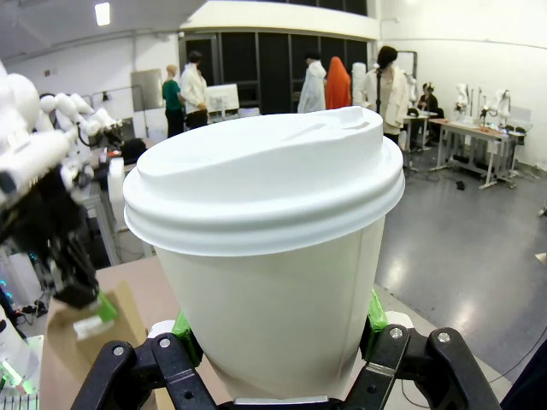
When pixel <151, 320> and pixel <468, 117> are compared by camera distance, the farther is pixel <468, 117>.
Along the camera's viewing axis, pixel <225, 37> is 5.88 metres out.
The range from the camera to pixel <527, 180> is 4.00 metres.
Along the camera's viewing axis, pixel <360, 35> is 7.11 metres out.
